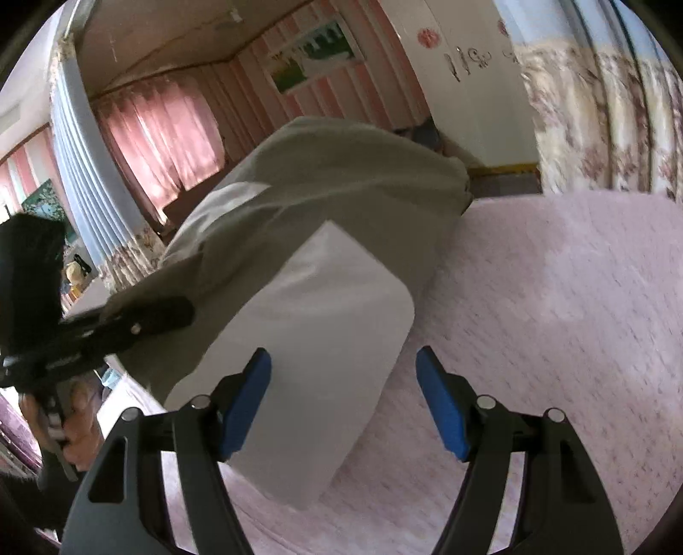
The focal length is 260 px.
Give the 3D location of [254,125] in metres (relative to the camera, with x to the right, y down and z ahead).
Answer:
(-1.227, -2.172, 3.069)

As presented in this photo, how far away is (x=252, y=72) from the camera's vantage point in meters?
2.633

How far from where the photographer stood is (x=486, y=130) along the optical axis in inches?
70.78

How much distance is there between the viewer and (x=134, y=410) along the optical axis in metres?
0.059

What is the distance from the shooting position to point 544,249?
0.223m

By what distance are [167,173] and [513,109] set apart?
333.4cm

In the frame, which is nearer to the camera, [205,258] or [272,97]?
[205,258]

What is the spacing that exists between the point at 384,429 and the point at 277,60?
150.62 inches

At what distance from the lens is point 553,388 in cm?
12.5

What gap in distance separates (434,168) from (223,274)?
20.9 cm

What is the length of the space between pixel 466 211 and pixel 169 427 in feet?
1.318

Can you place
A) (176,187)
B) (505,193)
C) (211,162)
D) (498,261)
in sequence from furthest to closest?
(211,162)
(176,187)
(505,193)
(498,261)

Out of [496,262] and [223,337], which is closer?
[223,337]

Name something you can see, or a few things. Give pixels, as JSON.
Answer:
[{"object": "garment", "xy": [307, 342]}]

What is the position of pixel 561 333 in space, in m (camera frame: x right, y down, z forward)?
(0.173, 0.042, 0.150)

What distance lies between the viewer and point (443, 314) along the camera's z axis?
22.6cm

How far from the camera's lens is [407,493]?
12.0 centimetres

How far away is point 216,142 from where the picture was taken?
2557mm
